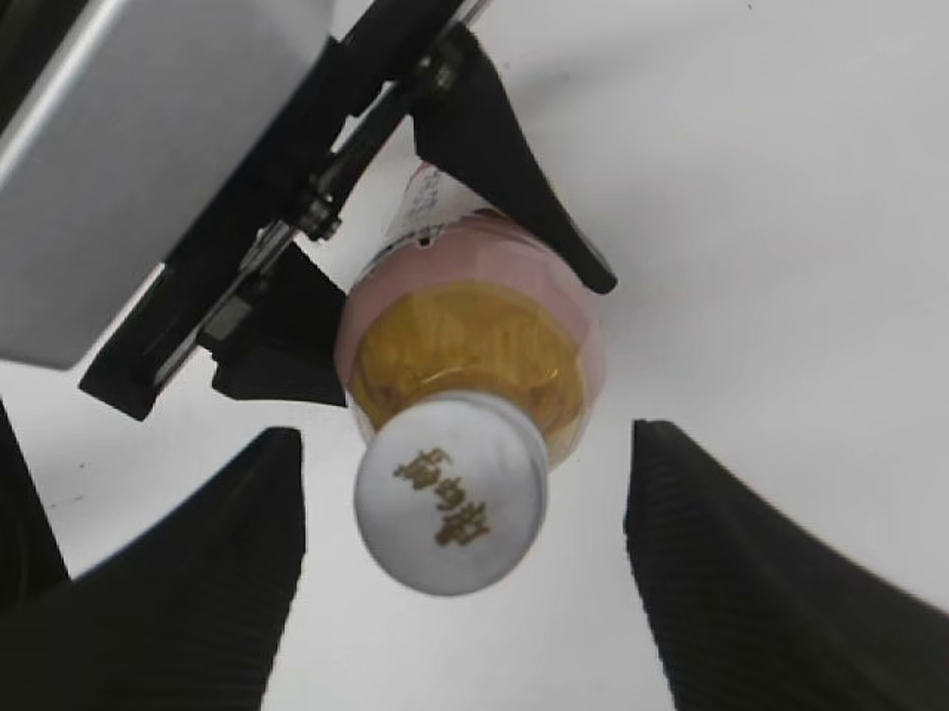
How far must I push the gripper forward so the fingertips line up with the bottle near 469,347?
Counting only the direction the gripper points, the bottle near 469,347 is ahead of the jaw tips by 3.6 cm.
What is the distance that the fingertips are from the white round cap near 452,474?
Distance from the claw tips to the white round cap near 452,474 is estimated at 0.6 cm.
